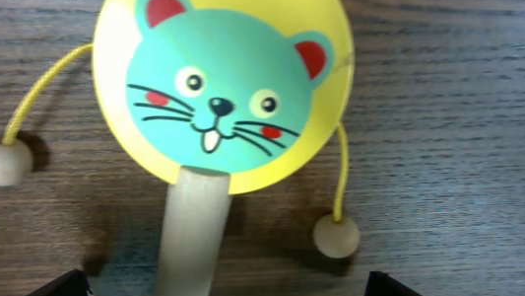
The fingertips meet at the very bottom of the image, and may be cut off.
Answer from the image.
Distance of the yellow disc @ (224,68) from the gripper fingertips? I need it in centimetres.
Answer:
6.3
